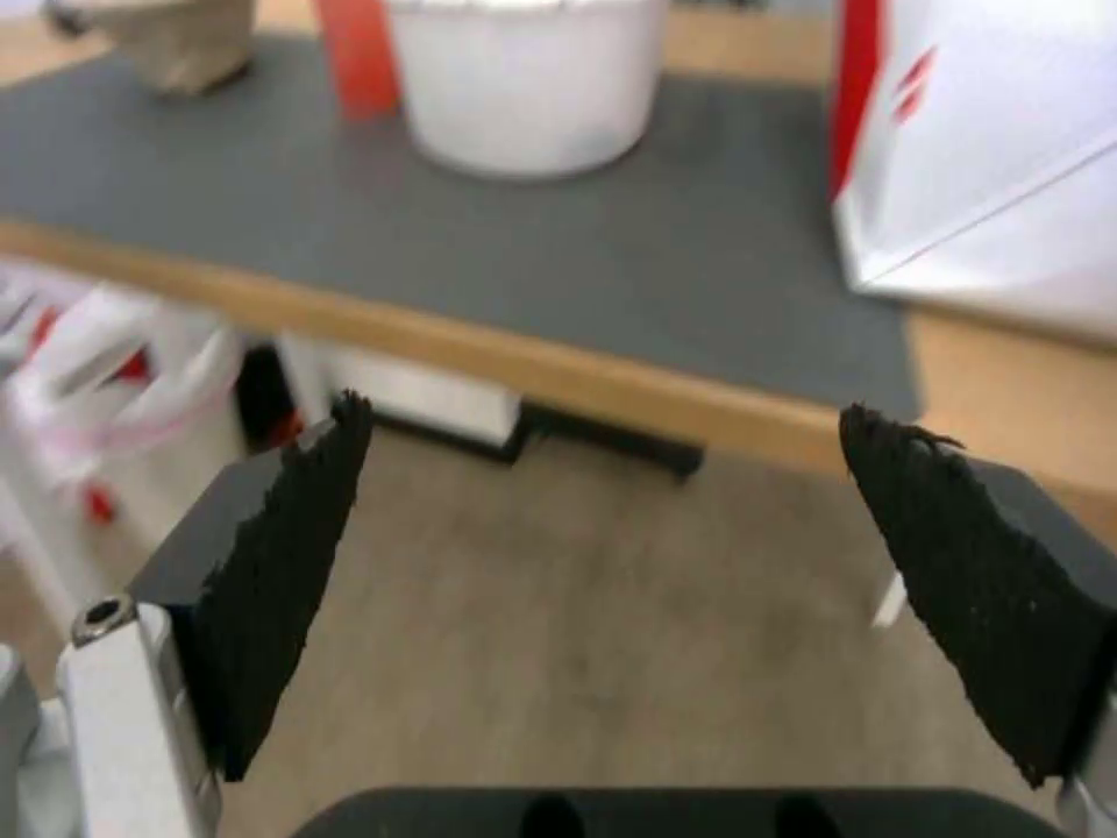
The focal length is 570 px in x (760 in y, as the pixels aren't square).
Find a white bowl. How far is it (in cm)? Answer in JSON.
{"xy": [529, 82], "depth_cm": 36.1}
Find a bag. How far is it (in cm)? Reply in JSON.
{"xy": [989, 151], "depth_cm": 25.8}
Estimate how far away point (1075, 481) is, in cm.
23.2
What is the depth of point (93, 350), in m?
1.013
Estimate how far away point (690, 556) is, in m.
1.206
